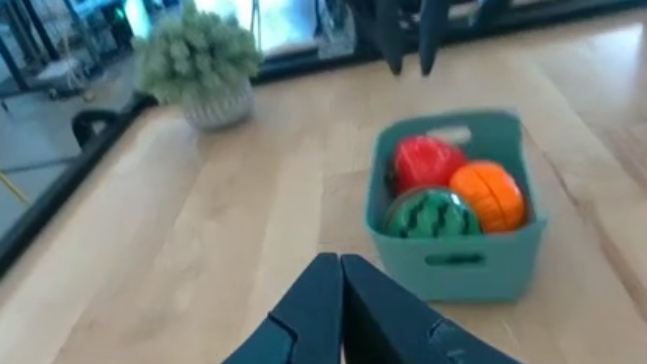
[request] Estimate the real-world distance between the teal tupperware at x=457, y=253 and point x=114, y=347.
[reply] They're about 24.1 cm apart.
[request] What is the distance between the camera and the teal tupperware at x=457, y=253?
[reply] About 29.0 cm.
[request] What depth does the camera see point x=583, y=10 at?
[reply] Its depth is about 66.9 cm.
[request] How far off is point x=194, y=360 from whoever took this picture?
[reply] Close to 32.0 cm.
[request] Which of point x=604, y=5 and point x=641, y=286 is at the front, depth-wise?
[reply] point x=641, y=286
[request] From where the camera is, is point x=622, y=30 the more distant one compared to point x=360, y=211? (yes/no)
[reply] Yes.
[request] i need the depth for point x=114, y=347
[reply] Maybe 34.4 cm.
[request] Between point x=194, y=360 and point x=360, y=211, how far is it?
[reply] My estimate is 17.6 cm.
